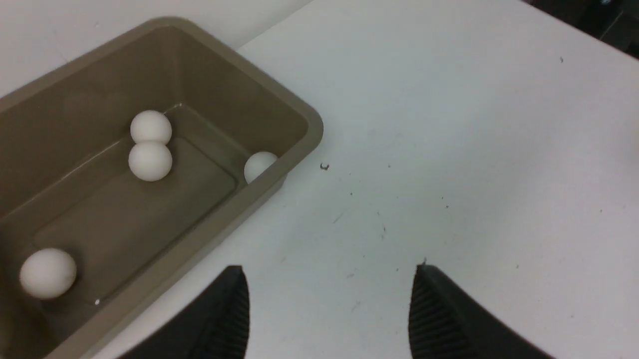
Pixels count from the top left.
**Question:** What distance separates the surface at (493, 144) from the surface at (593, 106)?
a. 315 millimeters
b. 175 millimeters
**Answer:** b

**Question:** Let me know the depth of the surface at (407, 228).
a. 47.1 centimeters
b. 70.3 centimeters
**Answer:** a

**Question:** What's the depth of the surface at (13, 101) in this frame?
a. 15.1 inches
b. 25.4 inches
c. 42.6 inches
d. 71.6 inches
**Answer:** a

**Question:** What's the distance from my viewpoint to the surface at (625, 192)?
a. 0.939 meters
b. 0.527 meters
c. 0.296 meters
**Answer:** b

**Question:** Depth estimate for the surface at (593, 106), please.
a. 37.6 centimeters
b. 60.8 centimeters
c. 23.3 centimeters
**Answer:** b

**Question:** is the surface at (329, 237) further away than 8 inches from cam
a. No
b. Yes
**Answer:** b

